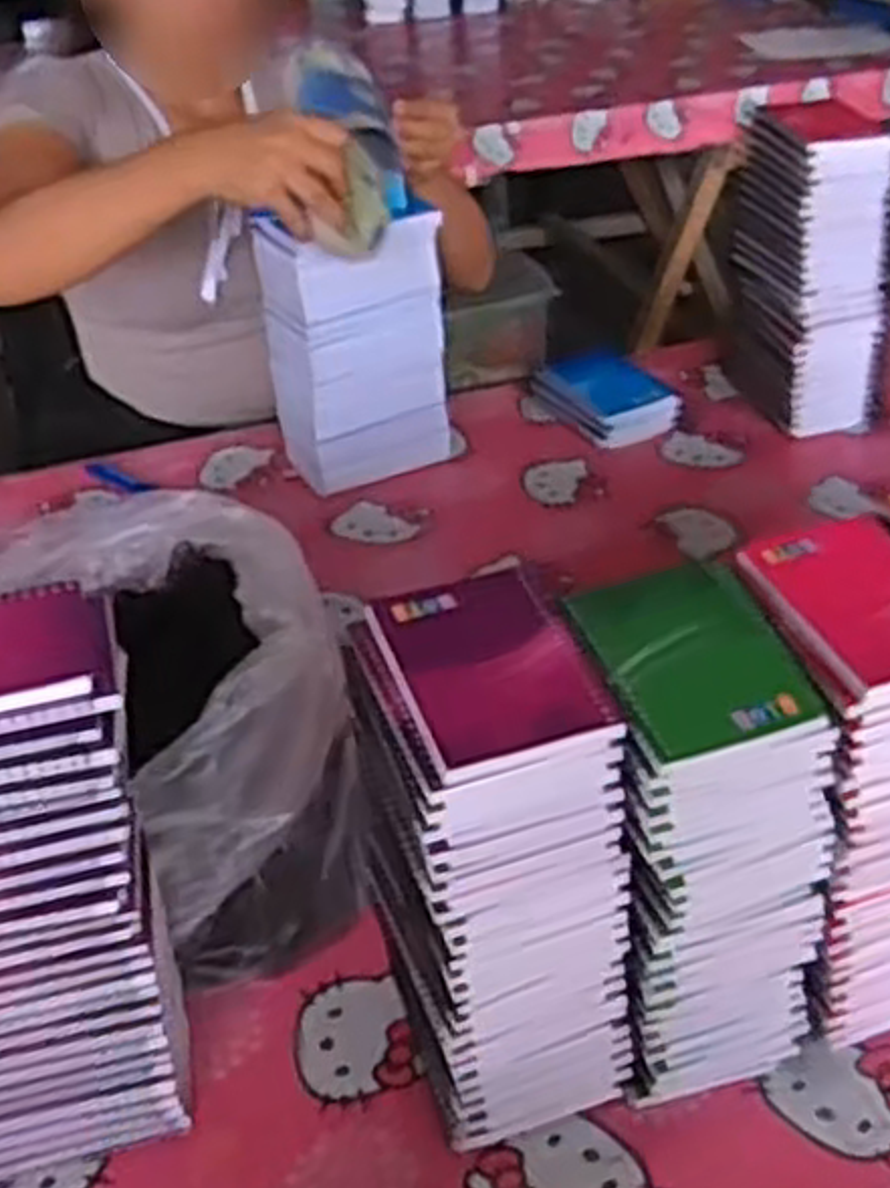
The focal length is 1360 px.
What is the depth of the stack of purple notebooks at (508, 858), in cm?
67.4
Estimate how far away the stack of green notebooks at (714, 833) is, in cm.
69.4
